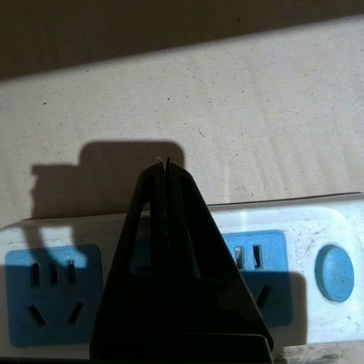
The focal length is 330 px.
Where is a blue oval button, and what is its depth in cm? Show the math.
Pixel: (334, 273)
Opposite edges: (334, 245), (334, 301)
Apparent size = 301 - 245 = 56 px
Actual size ≈ 2.0 cm
Depth = focal length × actual size / apparent size = 330 × 2.0 / 56 = 11.8 cm
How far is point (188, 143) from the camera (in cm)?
14.6
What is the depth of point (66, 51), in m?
0.148
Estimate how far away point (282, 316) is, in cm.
12.1
